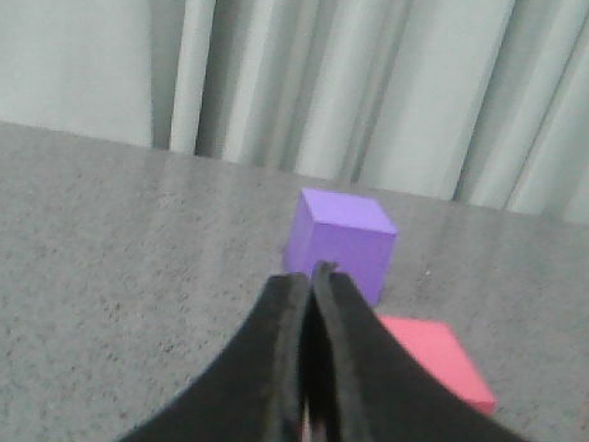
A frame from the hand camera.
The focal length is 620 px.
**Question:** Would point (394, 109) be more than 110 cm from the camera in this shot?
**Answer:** nope

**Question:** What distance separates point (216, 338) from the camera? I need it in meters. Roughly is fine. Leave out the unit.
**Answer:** 0.38

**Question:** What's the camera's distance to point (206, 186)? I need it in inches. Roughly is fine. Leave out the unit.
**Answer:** 23

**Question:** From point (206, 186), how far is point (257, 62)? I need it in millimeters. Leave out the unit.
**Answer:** 147

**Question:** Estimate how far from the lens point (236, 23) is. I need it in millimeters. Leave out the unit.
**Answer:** 641

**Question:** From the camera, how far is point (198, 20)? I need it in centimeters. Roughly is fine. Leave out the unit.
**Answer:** 60

